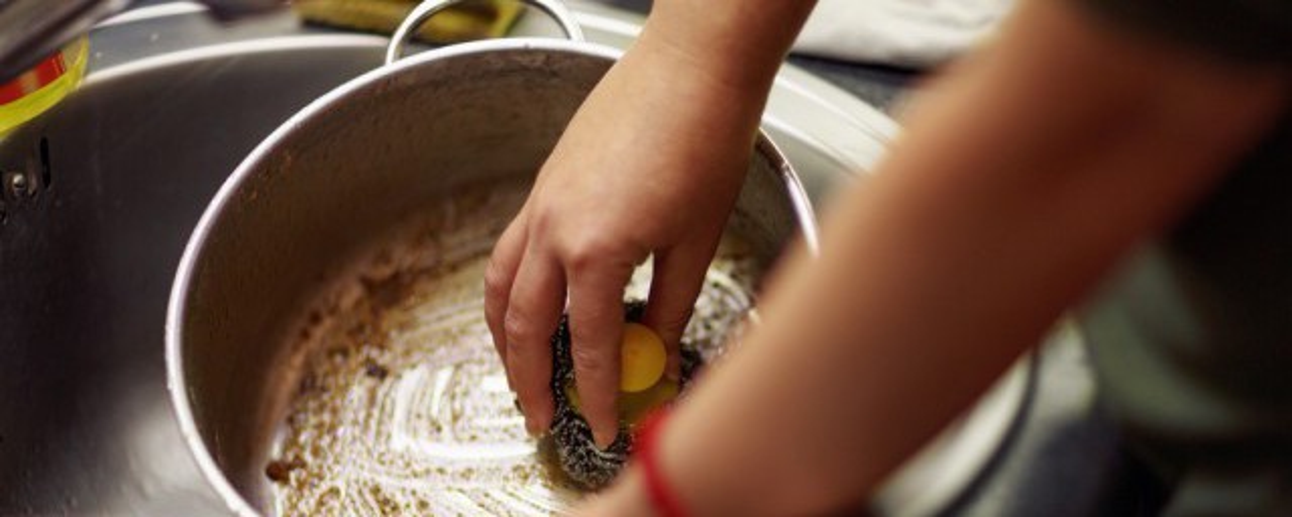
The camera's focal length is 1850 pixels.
* **distance camera to the black scrubbing sponge at x=574, y=423:** 73.4 cm
* **point x=873, y=47 compared to point x=1109, y=101, nearer:** point x=1109, y=101
* **viewer distance to point x=103, y=174:** 82.0 cm
* **camera range to point x=67, y=330:** 81.0 cm
* **line length point x=103, y=174 to the black scrubbing sponge at x=574, y=423:** 25.0 cm
